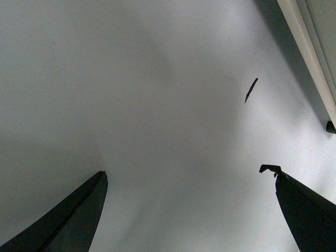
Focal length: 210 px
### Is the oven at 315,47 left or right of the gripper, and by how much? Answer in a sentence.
The left-right offset of the oven at 315,47 with respect to the end effector is 3.6 inches right.

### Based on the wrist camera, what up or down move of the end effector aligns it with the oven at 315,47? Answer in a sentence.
According to the wrist camera, the oven at 315,47 sits relative to the claw's center line at 1.8 inches up.

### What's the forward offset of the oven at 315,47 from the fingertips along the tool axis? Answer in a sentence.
The remaining forward travel before the fingers are even with the oven at 315,47 is 2.9 inches.

